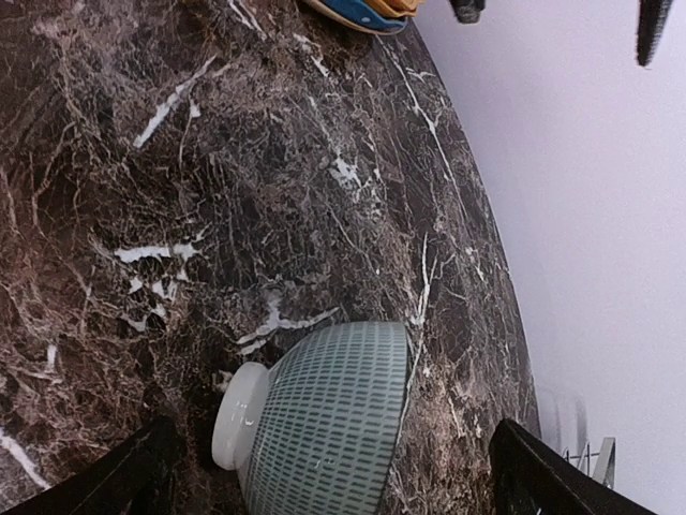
Tell me how far it is between the spot at pixel column 329, row 24 and the spot at pixel column 363, row 393. Report lengths in millimetres.
307 millimeters
What's the depth to the spot at pixel column 163, row 106? Report lengths in millimetres.
168 millimeters
Along the viewing direction, how far away is the spot at pixel column 329, row 24? Report lengths in millimetres.
283 millimeters
Can you tell me which is farther away, the spot at pixel column 363, row 393 or the spot at pixel column 436, row 13?
the spot at pixel column 436, row 13
Compute the depth of the spot at pixel column 14, row 223 in camera coordinates. Report lengths in millimetres.
111 millimeters
how far between the spot at pixel column 163, row 106 and the spot at pixel column 349, row 349
Report lengths in millimetres.
153 millimeters
